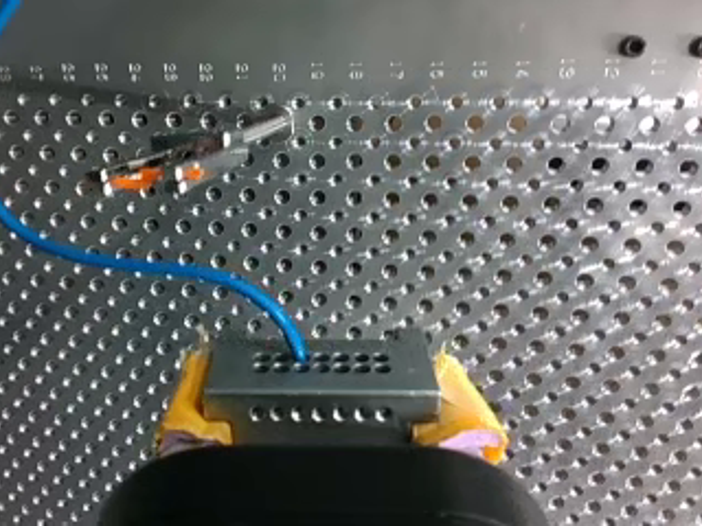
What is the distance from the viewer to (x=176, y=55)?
0.347m

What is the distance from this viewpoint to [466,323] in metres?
0.368

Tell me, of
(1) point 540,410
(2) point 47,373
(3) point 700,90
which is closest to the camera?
(3) point 700,90

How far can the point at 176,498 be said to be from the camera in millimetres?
81

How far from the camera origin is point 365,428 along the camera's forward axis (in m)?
0.125

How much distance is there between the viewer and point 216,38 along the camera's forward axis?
0.342 m

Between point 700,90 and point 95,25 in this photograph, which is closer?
point 700,90

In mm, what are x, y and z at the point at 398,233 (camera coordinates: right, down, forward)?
(26, -16, 363)

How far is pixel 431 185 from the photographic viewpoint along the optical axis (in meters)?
0.348

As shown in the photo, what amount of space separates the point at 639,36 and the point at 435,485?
0.946 feet

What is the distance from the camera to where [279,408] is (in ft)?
0.409

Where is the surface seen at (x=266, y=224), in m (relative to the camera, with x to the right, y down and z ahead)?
(-0.047, -0.022, 0.368)

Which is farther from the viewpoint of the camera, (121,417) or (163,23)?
(121,417)

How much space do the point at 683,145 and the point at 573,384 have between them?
136mm

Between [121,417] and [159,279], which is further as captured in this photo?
[121,417]

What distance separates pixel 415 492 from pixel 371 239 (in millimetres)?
281

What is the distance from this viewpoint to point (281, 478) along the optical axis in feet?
0.279

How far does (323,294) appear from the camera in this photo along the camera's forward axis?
381 millimetres

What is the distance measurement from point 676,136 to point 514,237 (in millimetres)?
86

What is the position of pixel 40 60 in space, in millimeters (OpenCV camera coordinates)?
(-171, -112, 360)

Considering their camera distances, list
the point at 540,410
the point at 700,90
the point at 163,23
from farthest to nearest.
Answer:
1. the point at 540,410
2. the point at 163,23
3. the point at 700,90

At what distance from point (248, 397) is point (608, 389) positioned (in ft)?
0.978

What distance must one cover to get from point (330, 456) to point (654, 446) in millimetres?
340
